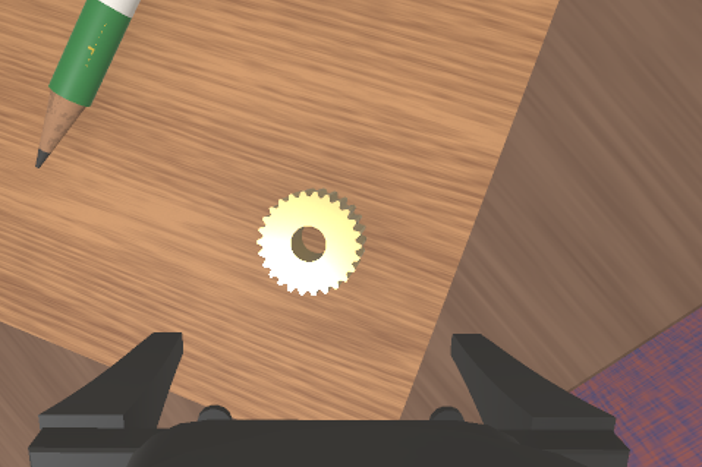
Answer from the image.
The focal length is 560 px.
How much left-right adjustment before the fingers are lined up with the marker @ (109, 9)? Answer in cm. 7.6 cm left.
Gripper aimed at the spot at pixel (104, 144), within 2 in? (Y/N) N.
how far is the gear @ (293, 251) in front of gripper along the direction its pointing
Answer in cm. 7.9 cm.
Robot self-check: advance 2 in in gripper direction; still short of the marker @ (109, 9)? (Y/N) Y.
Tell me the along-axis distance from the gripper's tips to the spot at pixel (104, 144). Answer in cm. 12.0 cm.
